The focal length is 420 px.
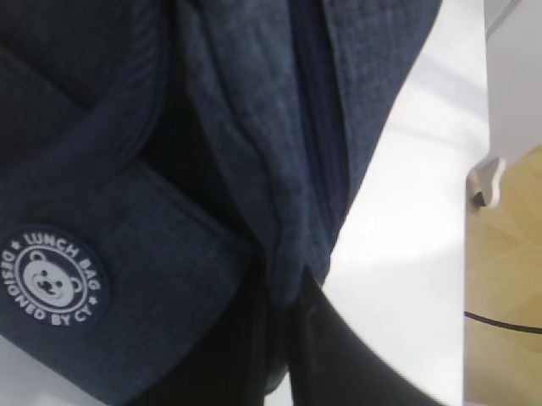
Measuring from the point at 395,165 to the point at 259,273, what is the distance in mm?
210

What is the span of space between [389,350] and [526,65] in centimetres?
120.2

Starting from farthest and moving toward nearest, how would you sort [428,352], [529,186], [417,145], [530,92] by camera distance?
[529,186], [530,92], [417,145], [428,352]

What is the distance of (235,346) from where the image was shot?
0.256 ft

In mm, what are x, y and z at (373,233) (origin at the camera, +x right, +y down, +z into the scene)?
(63, 27, 256)

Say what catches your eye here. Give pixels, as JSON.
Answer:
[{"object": "round white logo", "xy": [53, 274]}]

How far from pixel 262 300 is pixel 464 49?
41.4 cm

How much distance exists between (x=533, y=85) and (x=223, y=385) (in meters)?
1.41

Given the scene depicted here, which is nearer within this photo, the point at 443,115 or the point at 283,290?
the point at 283,290

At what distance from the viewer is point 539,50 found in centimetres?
109.5

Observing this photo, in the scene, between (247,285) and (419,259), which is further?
(419,259)

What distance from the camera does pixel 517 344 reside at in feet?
4.42

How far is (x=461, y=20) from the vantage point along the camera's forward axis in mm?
451

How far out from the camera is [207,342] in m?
0.08

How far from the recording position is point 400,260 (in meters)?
0.25

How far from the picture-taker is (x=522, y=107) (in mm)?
1297

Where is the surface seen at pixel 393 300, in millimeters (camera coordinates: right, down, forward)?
(69, 63, 235)

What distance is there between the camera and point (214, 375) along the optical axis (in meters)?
0.07
